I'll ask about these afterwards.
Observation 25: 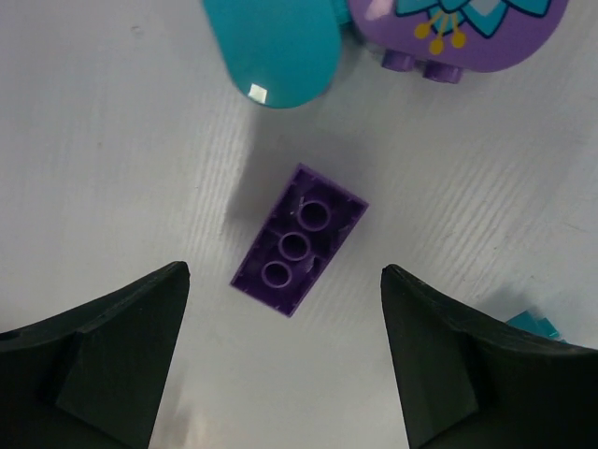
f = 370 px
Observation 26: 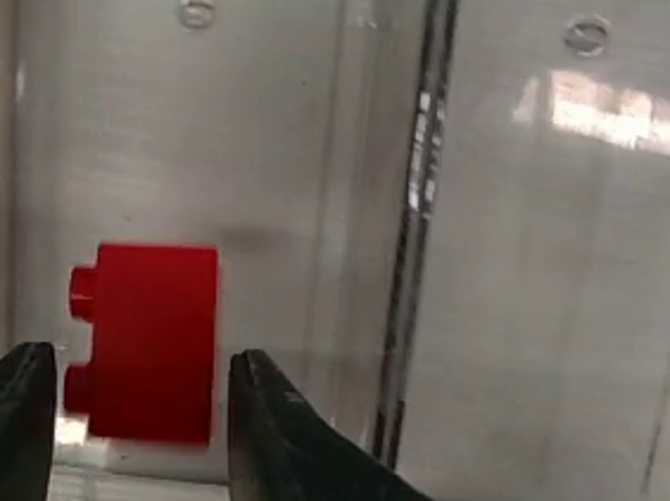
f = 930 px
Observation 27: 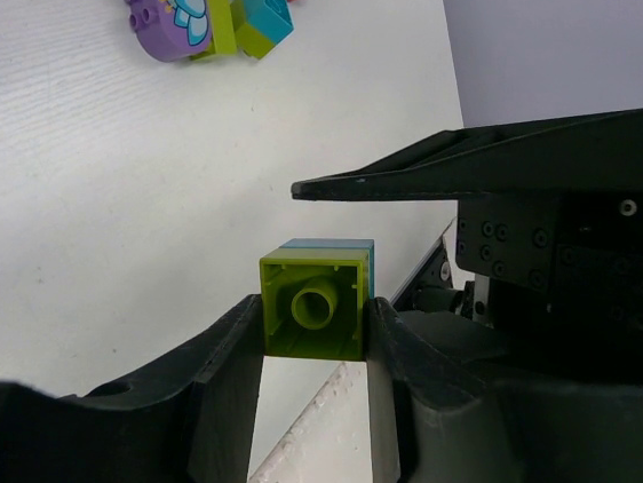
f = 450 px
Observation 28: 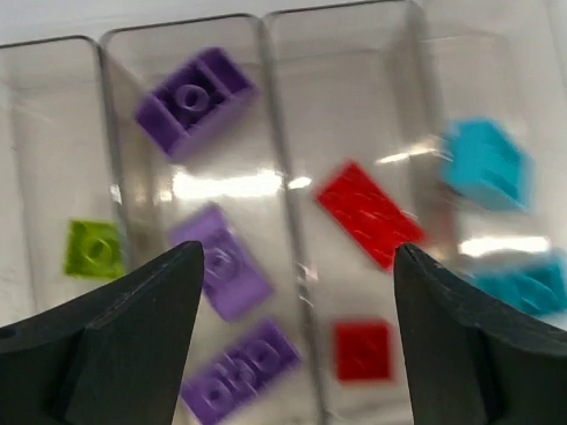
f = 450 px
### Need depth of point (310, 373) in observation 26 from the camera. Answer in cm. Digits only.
21.2

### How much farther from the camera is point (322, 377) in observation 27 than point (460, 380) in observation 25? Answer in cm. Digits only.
40.0

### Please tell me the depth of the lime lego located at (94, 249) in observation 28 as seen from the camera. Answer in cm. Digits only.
24.9

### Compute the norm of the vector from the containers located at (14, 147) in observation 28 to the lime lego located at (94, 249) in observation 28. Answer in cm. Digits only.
8.6

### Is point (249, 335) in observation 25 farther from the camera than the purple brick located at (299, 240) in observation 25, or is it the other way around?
point (249, 335) in observation 25

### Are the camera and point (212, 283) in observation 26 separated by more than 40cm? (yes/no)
No.

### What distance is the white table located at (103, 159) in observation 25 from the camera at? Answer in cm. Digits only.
16.8

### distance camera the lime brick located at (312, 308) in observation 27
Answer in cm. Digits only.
14.6

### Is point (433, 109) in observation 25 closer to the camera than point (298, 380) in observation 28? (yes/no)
Yes.

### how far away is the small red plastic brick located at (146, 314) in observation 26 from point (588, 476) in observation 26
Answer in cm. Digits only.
11.9

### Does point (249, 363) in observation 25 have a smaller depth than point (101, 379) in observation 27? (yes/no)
Yes.

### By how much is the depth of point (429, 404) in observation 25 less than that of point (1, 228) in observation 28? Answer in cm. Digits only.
17.9

